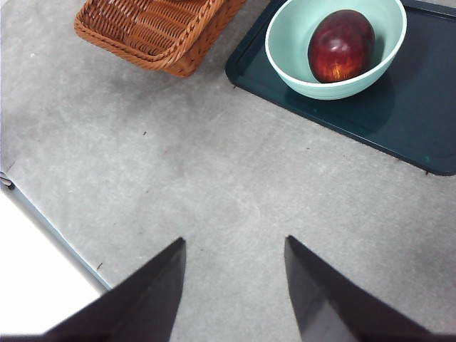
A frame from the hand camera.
The plum - up or down from the gripper axis in the wrist image? -> up
Aligning with the bowl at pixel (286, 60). Lateral correction? Vertical correction? No need to be exact. -> 5 cm to the right and 6 cm up
lateral offset of the plum from the gripper fingers? No need to be exact. -> 9 cm to the right
What forward advance puts the fingertips level with the plum? No need to be exact. -> 20 cm
